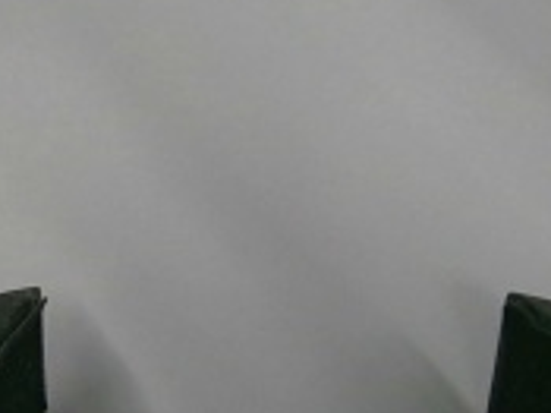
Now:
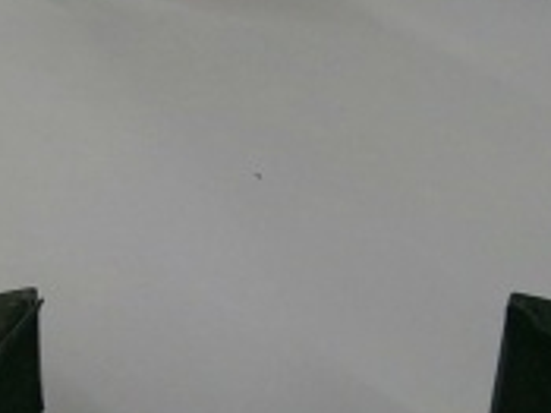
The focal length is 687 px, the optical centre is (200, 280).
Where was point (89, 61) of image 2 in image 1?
[379, 9]
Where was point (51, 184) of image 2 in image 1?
[292, 263]
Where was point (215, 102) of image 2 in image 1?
out of view
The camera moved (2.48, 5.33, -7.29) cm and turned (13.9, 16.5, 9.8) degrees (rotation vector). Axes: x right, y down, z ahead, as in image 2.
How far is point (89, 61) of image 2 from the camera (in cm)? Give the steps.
Match in image 1: (379, 9)
Lens distortion: small
Without the rotation = (379, 9) rotated by (-13.9, -16.5, -9.8) degrees = (142, 185)
Disparity in y = 185 - 61 = 124 px
Pixels from centre = 185 - 280 = -95 px
Depth = (focal length * move down - pixels from centre * move ahead) / disparity = (687 * 5.33 - (-95) * (-7.29)) / 124 = (3661.71 - 692.55) / 124 = 2969.16 / 124 = 23.9 cm
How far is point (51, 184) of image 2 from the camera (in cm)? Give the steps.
Match in image 1: (292, 263)
Lens distortion: small
Without the rotation = (292, 263) rotated by (-13.9, -16.5, -9.8) degrees = (103, 434)
Disparity in y = 434 - 184 = 250 px
Pixels from centre = 434 - 280 = 154 px
Depth = (focal length * move down - pixels from centre * move ahead) / disparity = (687 * 5.33 - 154 * (-7.29)) / 250 = (3661.71 - (-1122.66)) / 250 = 4784.37 / 250 = 19.1 cm
